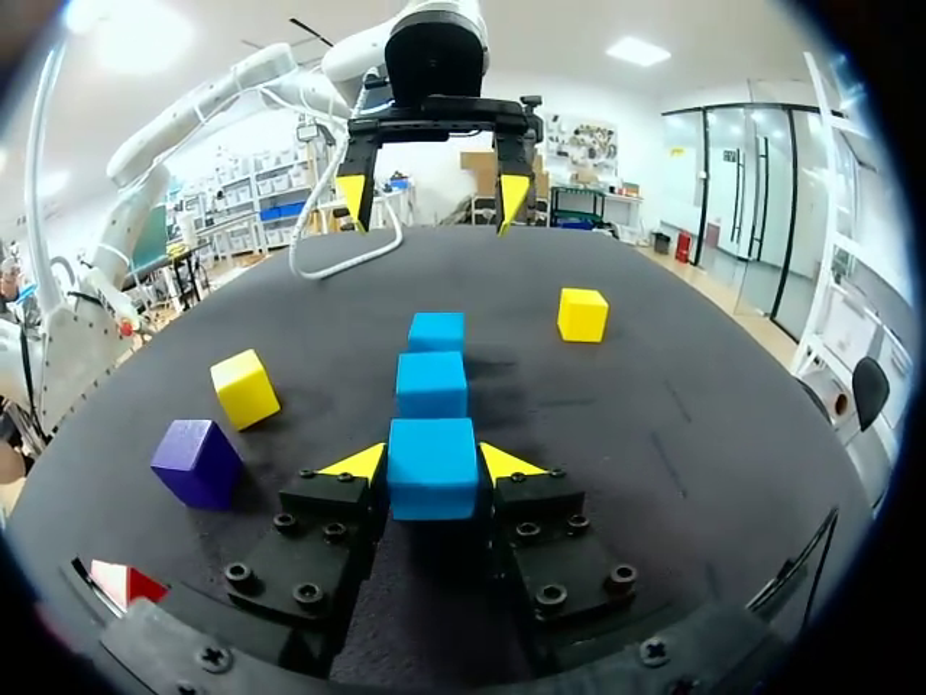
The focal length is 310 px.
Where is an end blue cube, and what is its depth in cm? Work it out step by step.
Pixel: (439, 332)
Endpoints: (410, 332), (465, 332)
Size in pixels = 465 - 410 = 55 px
Physical size ≈ 3.0 cm
Distance = focal length × physical size / size in pixels = 310 × 3.0 / 55 = 16.9 cm
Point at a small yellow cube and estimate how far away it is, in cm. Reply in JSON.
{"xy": [242, 384], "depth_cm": 13.3}
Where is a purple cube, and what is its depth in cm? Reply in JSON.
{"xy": [197, 462], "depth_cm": 8.4}
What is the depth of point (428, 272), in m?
0.345
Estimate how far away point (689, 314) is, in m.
0.238
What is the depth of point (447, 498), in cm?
8.6
